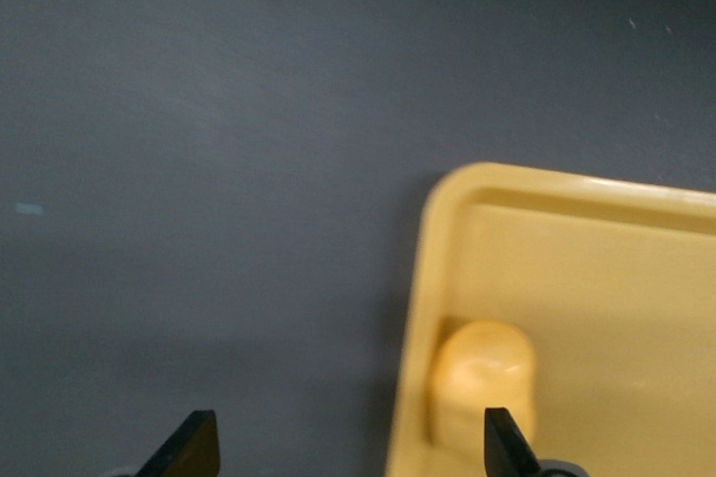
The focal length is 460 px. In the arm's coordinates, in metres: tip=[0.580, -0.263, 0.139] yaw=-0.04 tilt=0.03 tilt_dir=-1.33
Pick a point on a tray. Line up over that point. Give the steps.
Tray: at (637, 296)
Where the gripper would land: (364, 332)
Error right in the image: about 0.183 m
Error up in the image: about 0.022 m
Image right, in the arm's axes = (cos(yaw), sin(yaw)) = (cos(-0.04), sin(-0.04)) = (0.999, -0.040)
Image up, in the arm's axes = (-sin(yaw), cos(yaw)) = (0.040, 0.999)
Move = error right * image right + error up * image up = 0.183 * (0.999, -0.040) + 0.022 * (0.040, 0.999) = (0.184, 0.015) m
New position = tip + move = (0.580, -0.263) + (0.184, 0.015) = (0.764, -0.248) m
Distance to move = sqrt(0.184^2 + 0.015^2) = 0.185 m
Lined up before the move (within 0.02 m)? 0.185 >= 0.02, so no
